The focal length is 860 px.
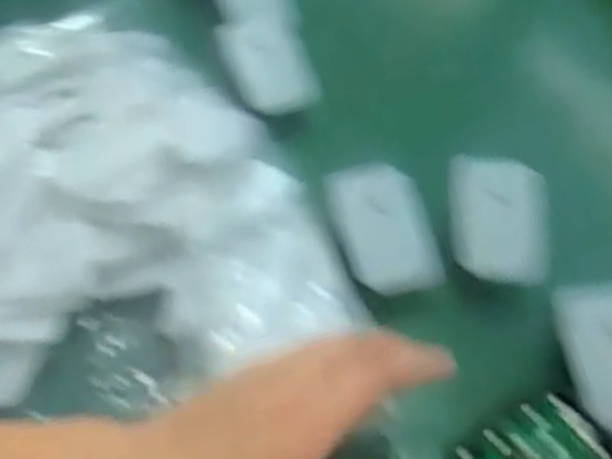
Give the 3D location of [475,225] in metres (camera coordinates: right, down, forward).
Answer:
(0.095, -0.002, 0.494)

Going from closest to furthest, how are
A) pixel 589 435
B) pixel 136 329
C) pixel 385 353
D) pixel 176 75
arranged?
pixel 385 353
pixel 589 435
pixel 136 329
pixel 176 75

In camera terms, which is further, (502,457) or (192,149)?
(192,149)

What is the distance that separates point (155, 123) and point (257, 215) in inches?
3.24

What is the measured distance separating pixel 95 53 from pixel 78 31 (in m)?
0.023

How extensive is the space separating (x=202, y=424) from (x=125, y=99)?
25.1 centimetres

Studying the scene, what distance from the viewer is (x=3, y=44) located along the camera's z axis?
484 millimetres

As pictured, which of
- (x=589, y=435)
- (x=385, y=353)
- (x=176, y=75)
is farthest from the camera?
(x=176, y=75)

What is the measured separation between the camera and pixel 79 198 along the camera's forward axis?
456 millimetres

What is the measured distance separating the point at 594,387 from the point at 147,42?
329mm

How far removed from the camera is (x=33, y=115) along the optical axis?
0.480m

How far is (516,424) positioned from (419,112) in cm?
94.1

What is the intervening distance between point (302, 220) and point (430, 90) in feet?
2.803

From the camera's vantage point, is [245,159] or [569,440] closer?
[569,440]

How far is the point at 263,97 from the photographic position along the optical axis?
543 millimetres

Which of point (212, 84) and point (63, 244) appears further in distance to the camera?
point (212, 84)

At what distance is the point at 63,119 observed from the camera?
480mm

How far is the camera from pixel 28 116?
478 millimetres

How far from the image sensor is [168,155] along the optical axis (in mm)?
473

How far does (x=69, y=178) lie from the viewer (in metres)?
0.459

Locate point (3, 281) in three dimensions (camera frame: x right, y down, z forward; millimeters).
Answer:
(-155, 27, 429)

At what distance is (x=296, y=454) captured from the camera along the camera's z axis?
302mm

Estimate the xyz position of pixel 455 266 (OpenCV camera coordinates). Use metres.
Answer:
(0.083, 0.020, 0.490)
